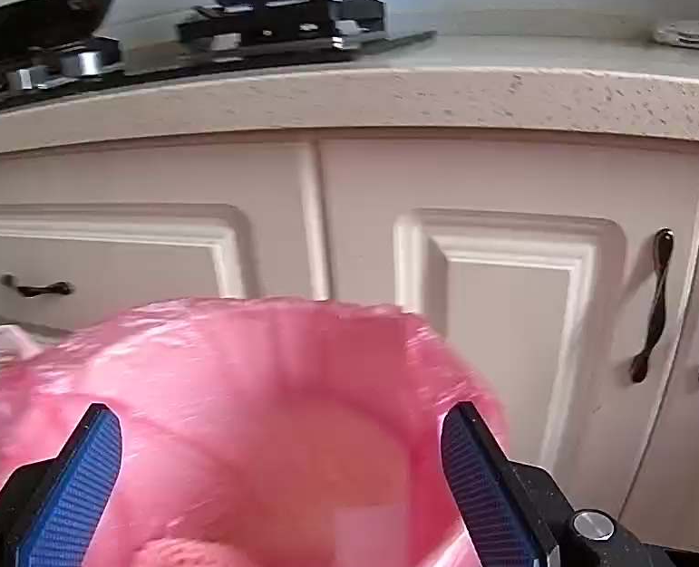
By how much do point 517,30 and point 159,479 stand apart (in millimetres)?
816

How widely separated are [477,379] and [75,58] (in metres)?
0.543

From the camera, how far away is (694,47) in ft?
2.084

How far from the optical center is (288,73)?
0.364 metres

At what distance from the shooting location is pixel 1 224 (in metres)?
0.566

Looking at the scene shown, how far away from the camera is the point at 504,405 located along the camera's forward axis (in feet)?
1.521

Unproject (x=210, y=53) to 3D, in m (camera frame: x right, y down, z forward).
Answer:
(-0.155, -0.265, 0.592)

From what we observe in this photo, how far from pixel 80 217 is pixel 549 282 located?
445 mm

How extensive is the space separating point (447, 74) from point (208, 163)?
21.1cm

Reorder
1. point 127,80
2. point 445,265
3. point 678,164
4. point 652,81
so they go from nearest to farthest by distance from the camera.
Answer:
point 652,81 → point 678,164 → point 445,265 → point 127,80

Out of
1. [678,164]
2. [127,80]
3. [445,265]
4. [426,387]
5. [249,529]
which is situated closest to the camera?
[426,387]

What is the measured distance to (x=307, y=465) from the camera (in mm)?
370

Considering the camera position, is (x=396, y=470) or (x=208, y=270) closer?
(x=396, y=470)

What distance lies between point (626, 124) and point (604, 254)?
0.346ft

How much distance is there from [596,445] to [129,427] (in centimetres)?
38.7

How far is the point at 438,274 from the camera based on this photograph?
0.430 meters

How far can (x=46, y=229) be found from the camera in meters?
0.543

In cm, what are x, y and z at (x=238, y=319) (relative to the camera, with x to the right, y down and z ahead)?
(-6.9, 2.2, 34.4)

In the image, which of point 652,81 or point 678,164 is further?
point 678,164

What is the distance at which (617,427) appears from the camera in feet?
1.440

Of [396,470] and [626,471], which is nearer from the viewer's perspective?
[396,470]

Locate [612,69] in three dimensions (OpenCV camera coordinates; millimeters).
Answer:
(172, -135, 313)

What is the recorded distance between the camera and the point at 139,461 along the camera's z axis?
1.068ft
